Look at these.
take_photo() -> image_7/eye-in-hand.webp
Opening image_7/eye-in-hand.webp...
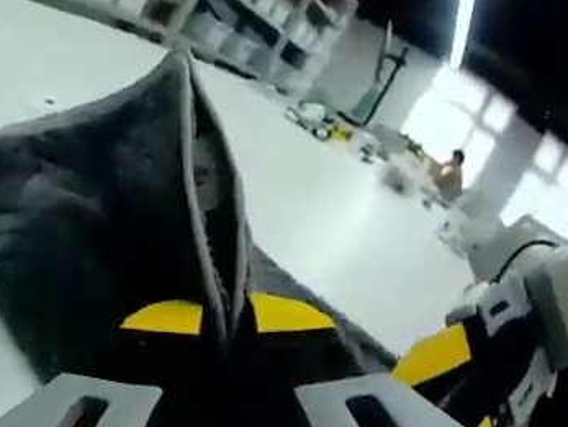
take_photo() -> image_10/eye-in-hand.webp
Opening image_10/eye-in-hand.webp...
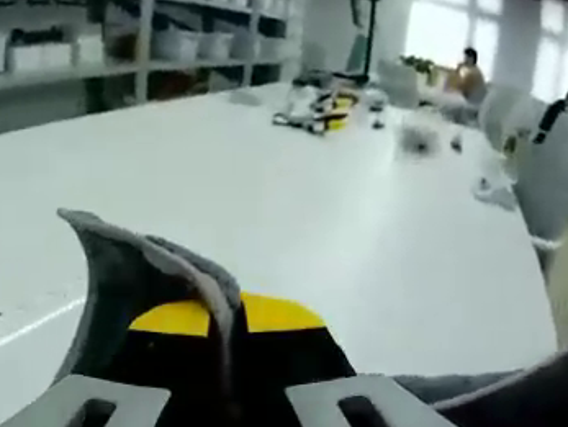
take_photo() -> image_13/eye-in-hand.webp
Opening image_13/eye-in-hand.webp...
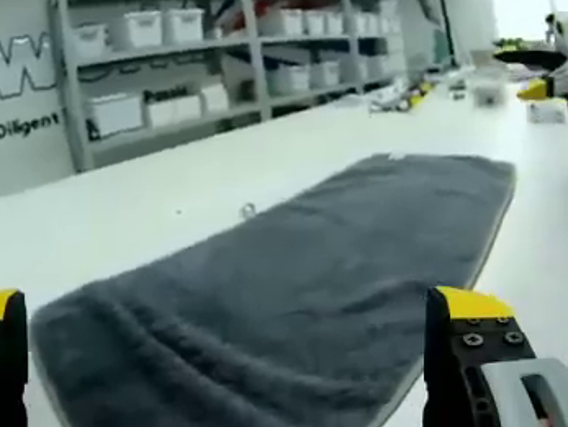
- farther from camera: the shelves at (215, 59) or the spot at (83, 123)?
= shelves at (215, 59)
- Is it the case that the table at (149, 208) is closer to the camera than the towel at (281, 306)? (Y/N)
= N.
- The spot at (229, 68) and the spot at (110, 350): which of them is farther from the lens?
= spot at (229, 68)
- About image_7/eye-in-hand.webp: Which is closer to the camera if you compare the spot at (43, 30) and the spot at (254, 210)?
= spot at (254, 210)
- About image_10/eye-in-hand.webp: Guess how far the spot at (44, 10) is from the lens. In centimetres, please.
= 173.2
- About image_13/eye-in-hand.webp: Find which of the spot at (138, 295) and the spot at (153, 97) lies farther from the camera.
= spot at (153, 97)
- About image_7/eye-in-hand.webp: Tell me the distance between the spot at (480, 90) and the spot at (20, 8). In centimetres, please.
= 652.5
